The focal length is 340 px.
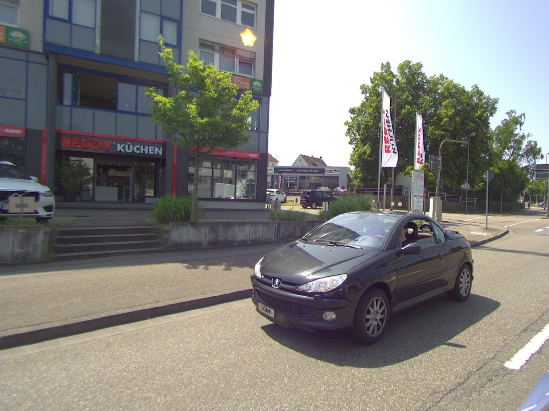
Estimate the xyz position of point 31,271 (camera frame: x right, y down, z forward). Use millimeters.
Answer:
(-4417, 1162, 6369)

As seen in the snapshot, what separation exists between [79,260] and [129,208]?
1071 centimetres

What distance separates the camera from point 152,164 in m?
21.2

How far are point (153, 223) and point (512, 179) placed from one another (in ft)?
169

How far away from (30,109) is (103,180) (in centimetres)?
804

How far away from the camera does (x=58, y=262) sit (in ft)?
23.9

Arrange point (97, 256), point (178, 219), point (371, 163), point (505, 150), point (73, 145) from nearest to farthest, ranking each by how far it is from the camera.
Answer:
point (97, 256), point (178, 219), point (73, 145), point (371, 163), point (505, 150)

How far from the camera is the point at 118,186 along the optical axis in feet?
76.5

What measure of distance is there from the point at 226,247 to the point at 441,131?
42.2 meters

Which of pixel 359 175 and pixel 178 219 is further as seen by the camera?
pixel 359 175

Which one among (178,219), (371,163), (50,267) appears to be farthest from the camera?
(371,163)

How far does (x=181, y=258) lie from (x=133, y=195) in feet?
47.7

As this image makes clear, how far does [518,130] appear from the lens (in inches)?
2001

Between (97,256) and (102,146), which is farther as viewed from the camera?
(102,146)

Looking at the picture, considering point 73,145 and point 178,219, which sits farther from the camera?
point 73,145

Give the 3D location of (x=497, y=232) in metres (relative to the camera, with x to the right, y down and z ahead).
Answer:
(10.30, 1.19, 15.37)

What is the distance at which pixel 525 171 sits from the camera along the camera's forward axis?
48111 mm

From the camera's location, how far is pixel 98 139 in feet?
60.6

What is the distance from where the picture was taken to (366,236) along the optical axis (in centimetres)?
592

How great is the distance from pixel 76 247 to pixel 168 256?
6.75 feet

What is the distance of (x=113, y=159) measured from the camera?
20.4 meters

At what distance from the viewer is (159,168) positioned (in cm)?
2522

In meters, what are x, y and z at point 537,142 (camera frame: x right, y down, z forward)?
(41.18, -9.55, 51.85)
